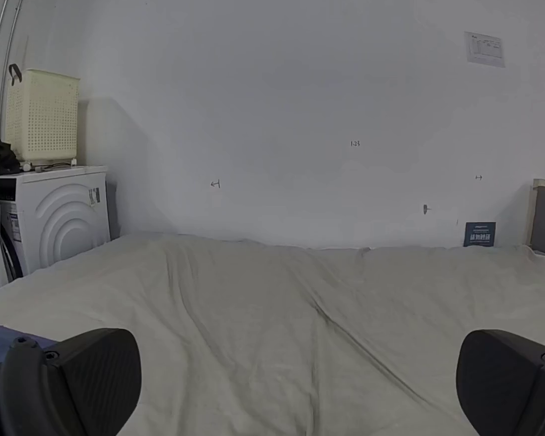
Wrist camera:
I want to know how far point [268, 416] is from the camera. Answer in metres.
0.382 m
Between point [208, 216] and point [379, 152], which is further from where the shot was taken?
point [208, 216]
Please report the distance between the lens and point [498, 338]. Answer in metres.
0.062 m
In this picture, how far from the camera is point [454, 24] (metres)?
0.943 m
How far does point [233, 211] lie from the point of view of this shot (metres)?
1.340 m
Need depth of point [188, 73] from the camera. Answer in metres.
1.249 m
